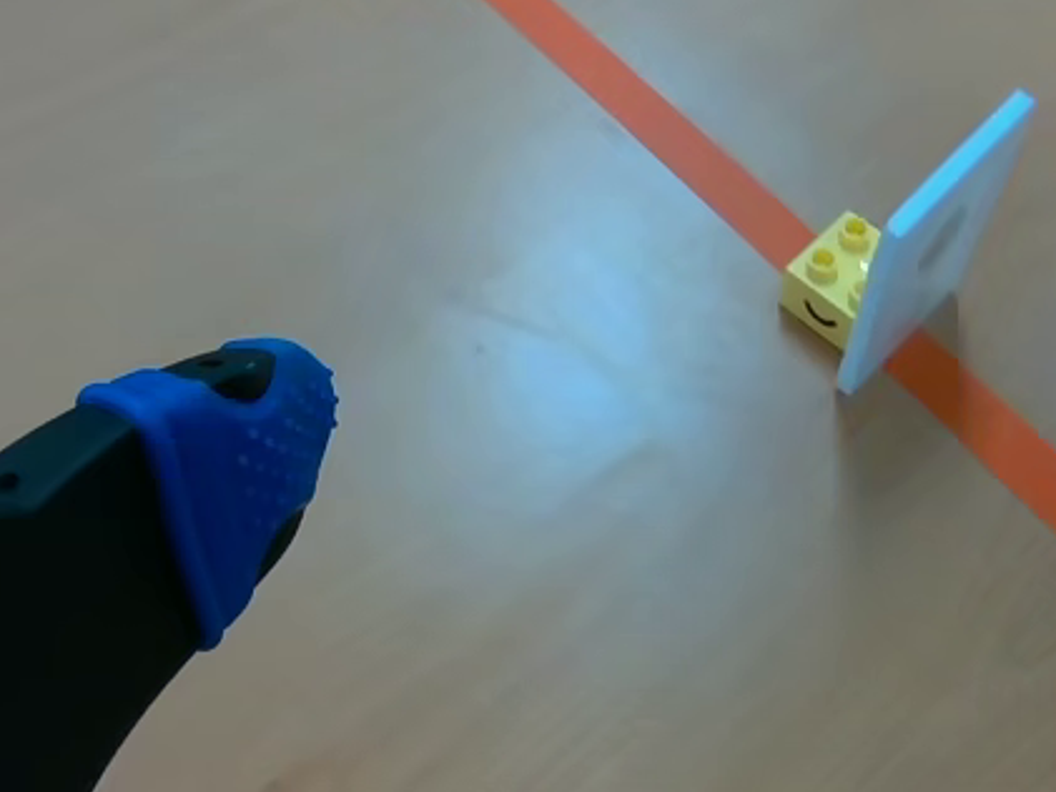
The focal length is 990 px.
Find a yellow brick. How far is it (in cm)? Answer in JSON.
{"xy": [823, 281], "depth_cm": 28.4}
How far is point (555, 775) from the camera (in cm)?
23.9
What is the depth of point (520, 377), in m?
0.290
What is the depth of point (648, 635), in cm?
25.6
